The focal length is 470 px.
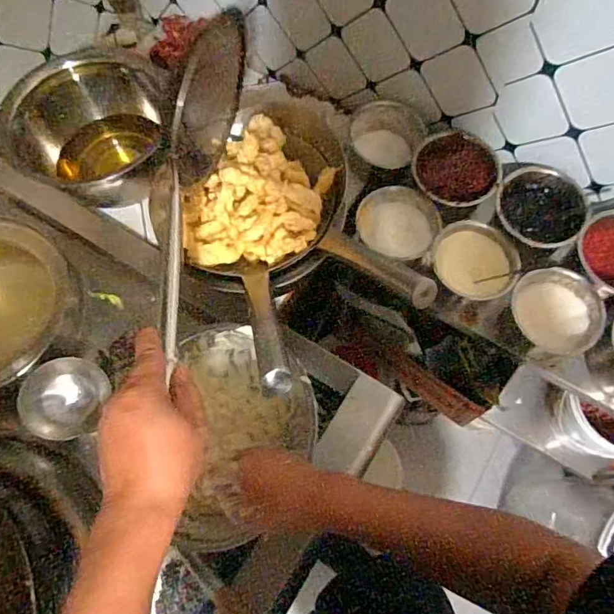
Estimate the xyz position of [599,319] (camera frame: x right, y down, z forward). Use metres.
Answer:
(0.437, 0.020, 0.680)

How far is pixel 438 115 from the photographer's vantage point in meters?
0.797

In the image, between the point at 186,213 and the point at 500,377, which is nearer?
the point at 186,213

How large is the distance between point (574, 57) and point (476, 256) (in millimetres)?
286

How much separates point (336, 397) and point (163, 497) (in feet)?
1.278

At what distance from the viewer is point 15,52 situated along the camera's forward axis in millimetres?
893

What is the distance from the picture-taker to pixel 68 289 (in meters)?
0.784

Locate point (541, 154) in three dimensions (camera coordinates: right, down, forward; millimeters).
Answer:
(376, -242, 742)

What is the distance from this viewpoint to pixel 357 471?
64.9 centimetres

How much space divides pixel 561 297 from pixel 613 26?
0.355 meters

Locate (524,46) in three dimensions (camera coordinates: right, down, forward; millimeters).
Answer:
(298, -353, 637)

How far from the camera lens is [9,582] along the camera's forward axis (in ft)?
2.042

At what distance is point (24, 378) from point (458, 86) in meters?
0.796

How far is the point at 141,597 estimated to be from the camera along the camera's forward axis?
0.297 meters

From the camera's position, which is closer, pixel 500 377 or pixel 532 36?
pixel 532 36

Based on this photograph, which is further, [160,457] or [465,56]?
[465,56]

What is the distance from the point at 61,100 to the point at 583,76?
2.539 feet

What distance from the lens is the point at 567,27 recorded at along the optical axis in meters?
0.587

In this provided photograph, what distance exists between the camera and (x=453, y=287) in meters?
0.708

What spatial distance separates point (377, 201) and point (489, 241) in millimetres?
186

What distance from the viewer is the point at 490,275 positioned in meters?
0.713

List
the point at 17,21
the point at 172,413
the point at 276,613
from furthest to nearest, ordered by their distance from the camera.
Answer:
1. the point at 17,21
2. the point at 276,613
3. the point at 172,413

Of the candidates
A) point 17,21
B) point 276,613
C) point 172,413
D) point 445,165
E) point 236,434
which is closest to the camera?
point 172,413
